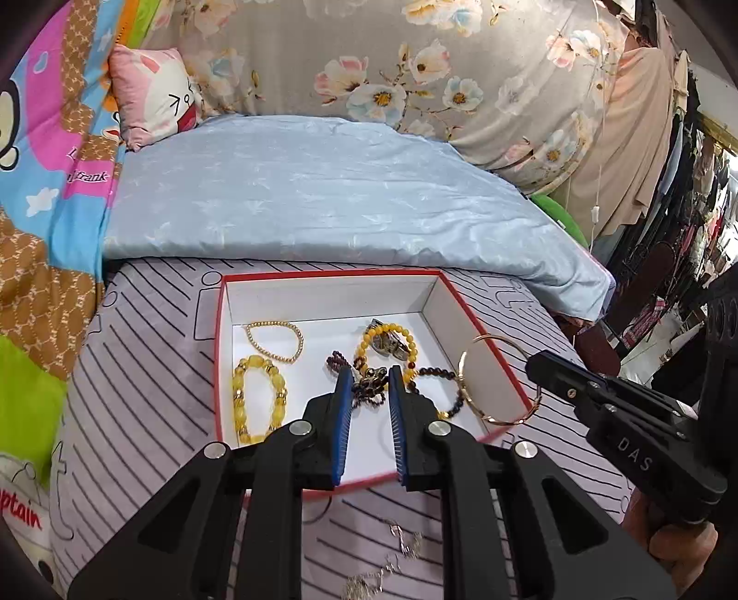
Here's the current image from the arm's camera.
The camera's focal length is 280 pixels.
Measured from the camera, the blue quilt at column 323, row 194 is 45.9cm away.
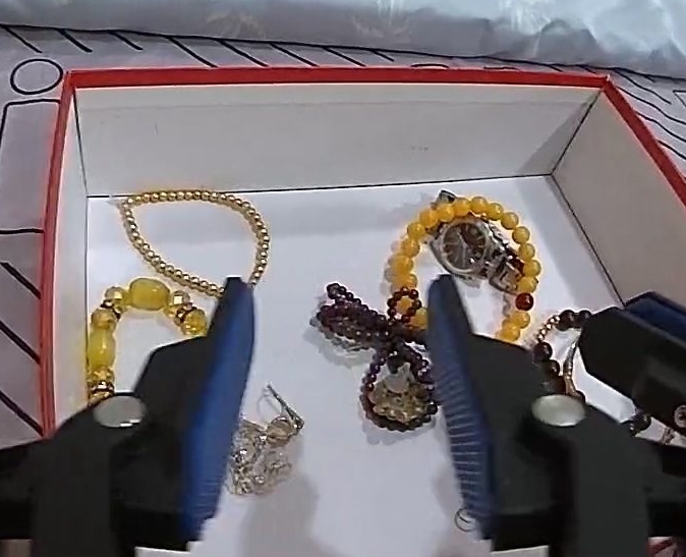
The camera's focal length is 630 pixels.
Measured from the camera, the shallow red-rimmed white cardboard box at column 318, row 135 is 23.9cm away.
